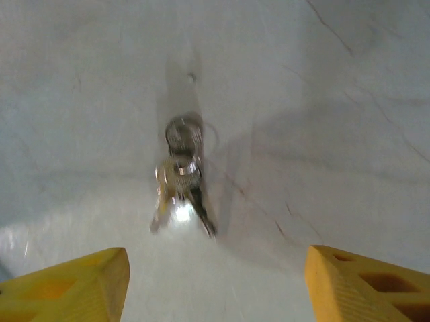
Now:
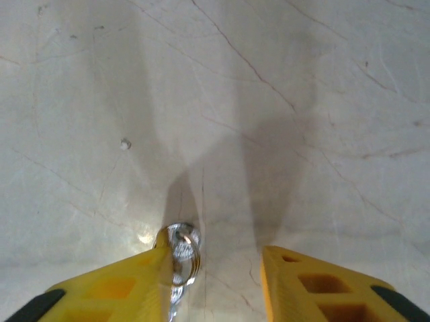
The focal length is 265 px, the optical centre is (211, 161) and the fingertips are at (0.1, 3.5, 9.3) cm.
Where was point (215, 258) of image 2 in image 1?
[257, 186]
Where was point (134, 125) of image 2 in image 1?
[201, 60]
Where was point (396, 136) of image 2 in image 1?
out of view
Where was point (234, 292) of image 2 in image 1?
[269, 218]
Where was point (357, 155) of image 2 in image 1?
[407, 101]
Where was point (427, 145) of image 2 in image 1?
out of view
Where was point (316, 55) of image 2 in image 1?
out of view
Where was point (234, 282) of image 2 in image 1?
[271, 210]
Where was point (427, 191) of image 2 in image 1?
out of view
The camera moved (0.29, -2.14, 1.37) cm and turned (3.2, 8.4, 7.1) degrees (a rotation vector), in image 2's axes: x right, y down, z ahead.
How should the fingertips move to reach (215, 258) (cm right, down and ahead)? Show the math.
Same point in image 1: (257, 186)
Lens distortion: small
Corrected for the turn = (257, 186) rotated by (-3.2, -8.4, -7.1) degrees = (222, 197)
Disparity in y = 197 - 258 = -61 px
Pixels from centre = 197 - 161 = 36 px
Depth = (focal length * move down - pixels from centre * move ahead) / disparity = (265 * (-2.14) - 36 * 1.37) / (-61) = (-567.1 - 49.32) / (-61) = -616.42 / (-61) = 10.1 cm
Right of the camera = (x - centre x) * depth / focal length = (215 - 211) * 10.1 / 265 = 0.2 cm
Down from the camera = (y - centre y) * depth / focal length = (258 - 161) * 10.1 / 265 = 3.7 cm
From the fingertips = (right, down, depth) - fingertips = (0.2, 3.7, 10.1) - (0.1, 3.5, 9.3) = (0.1, 0.2, 0.8) cm
If I closed now, would that point be between the fingertips? maybe
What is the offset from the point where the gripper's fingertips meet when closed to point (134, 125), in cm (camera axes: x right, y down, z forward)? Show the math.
Same point in image 1: (201, 60)
Lens distortion: small
Corrected for the turn = (201, 60) rotated by (-3.2, -8.4, -7.1) degrees = (151, 79)
Disparity in y = 79 - 125 = -46 px
Pixels from centre = 79 - 161 = -82 px
Depth = (focal length * move down - pixels from centre * move ahead) / disparity = (265 * (-2.14) - (-82) * 1.37) / (-46) = (-567.1 - (-112.34)) / (-46) = -454.76 / (-46) = 9.9 cm
Right of the camera = (x - centre x) * depth / focal length = (134 - 211) * 9.9 / 265 = -2.9 cm
Down from the camera = (y - centre y) * depth / focal length = (125 - 161) * 9.9 / 265 = -1.3 cm
From the fingertips = (right, down, depth) - fingertips = (-2.9, -1.3, 9.9) - (0.1, 3.5, 9.3) = (-3.0, -4.8, 0.6) cm
If I closed now, would that point be between the fingertips? no
